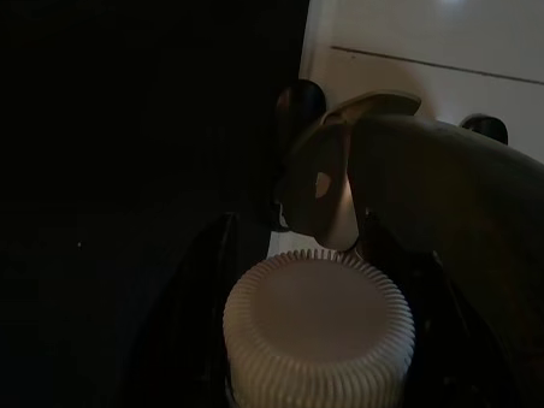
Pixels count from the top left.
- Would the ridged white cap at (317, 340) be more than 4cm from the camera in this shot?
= yes
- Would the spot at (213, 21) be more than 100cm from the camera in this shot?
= no
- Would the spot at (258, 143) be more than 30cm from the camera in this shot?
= yes
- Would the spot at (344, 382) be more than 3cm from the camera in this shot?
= yes
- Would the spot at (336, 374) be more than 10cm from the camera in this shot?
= no
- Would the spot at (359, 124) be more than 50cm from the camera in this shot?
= no
